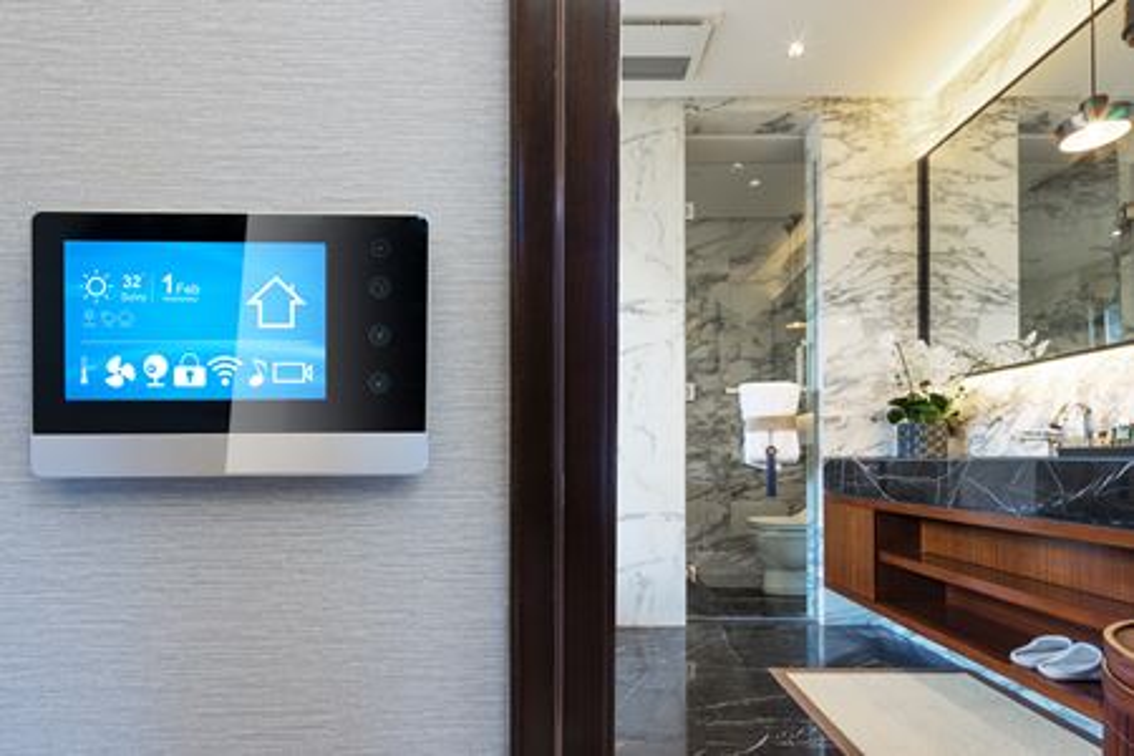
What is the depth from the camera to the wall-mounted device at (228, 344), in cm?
32.3
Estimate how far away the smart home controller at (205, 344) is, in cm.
32.3
